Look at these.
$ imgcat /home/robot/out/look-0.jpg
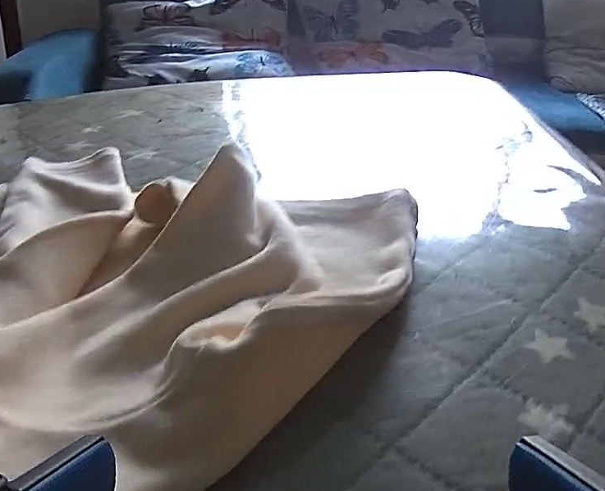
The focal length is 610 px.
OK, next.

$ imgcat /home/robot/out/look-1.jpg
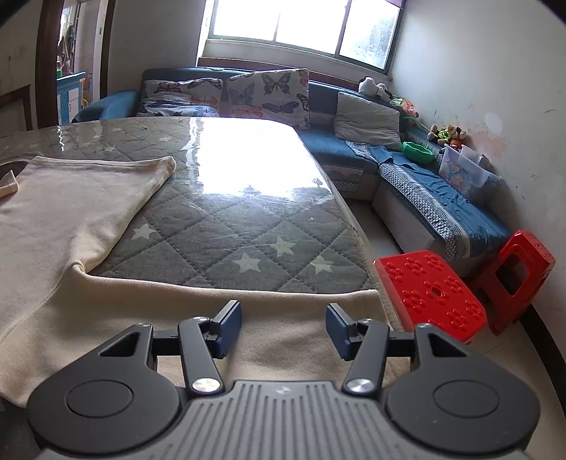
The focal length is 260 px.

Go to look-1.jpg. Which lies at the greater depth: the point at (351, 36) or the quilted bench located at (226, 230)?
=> the point at (351, 36)
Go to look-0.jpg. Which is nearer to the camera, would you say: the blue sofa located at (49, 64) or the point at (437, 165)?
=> the point at (437, 165)
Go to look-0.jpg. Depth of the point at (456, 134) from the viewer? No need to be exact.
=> approx. 0.48m
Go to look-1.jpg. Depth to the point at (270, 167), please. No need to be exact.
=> approx. 0.36m
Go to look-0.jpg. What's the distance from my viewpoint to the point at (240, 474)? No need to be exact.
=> approx. 0.19m
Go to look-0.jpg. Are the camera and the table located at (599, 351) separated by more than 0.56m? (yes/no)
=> no
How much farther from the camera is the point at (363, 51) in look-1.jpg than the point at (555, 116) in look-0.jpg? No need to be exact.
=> 0.66m
